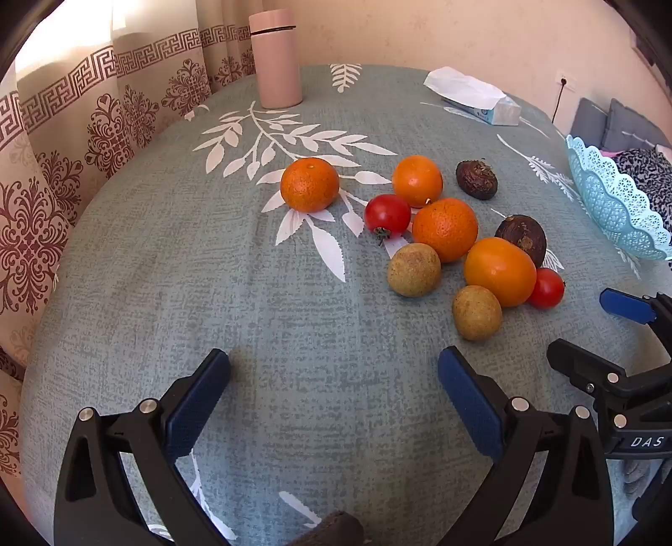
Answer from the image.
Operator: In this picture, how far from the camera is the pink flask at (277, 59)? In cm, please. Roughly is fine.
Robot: 25 centimeters.
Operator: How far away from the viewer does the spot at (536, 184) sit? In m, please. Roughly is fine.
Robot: The depth is 0.20 meters.
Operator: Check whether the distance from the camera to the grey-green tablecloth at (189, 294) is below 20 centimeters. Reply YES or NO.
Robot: YES
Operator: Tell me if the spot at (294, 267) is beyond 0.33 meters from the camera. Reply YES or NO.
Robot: NO
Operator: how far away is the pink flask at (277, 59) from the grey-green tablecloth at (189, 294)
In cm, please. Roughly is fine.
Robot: It comes to 33 centimeters.
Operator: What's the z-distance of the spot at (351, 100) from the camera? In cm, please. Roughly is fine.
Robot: About 31 centimeters from the camera.
